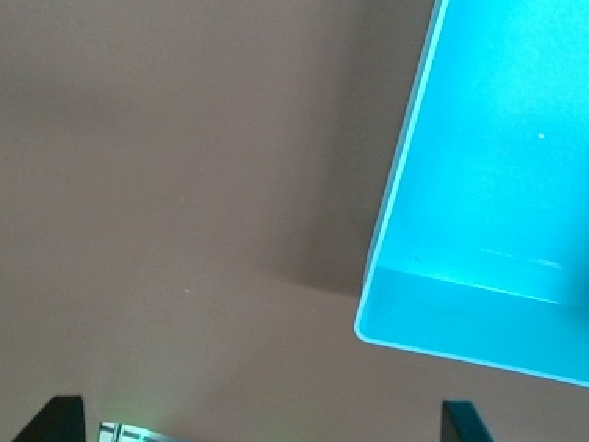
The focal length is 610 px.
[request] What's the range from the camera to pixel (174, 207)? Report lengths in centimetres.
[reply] 55.9 cm.
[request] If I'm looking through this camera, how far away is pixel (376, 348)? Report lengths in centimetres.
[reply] 60.6 cm.
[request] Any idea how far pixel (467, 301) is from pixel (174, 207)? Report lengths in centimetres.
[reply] 27.6 cm.
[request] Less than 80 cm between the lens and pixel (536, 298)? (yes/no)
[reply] Yes.
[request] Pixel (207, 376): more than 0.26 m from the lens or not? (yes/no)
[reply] Yes.
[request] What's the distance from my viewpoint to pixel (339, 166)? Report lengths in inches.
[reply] 20.6 in.
